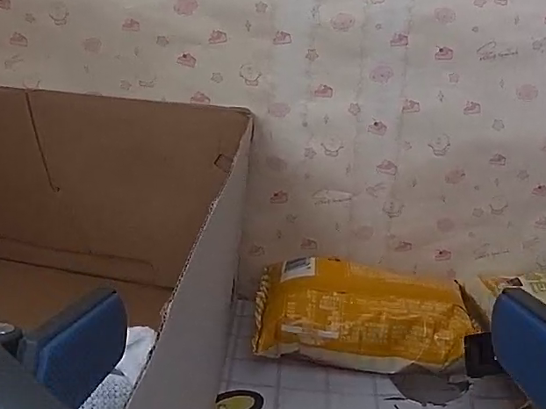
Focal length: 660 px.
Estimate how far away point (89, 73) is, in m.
0.348
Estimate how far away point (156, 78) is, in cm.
34.9
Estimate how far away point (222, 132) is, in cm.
35.1
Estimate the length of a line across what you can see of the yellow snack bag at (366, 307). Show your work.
Actual size ≈ 5.5 cm
Endpoints: (358, 369), (373, 267)
Apparent size = √((373 − 358)² + (369 − 267)²) = 103 px
